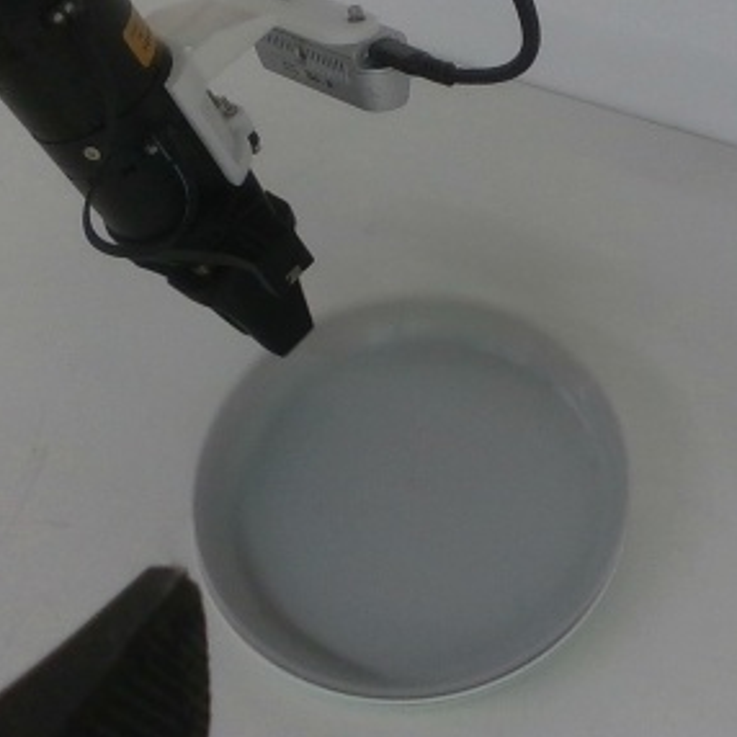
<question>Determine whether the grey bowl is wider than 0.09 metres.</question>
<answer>yes</answer>
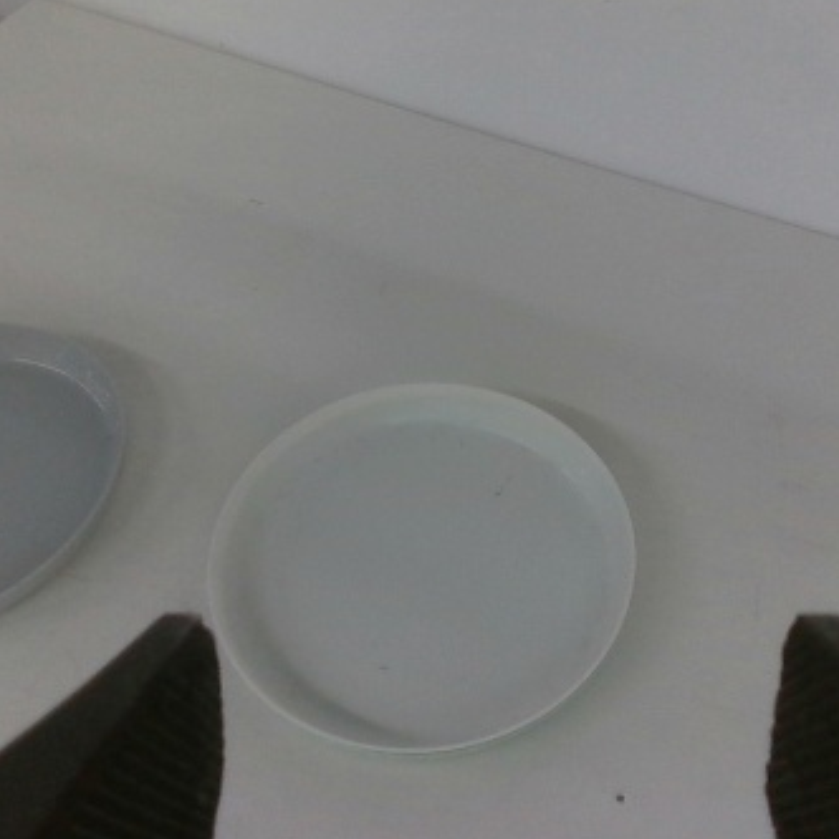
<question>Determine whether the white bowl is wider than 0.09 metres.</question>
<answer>yes</answer>
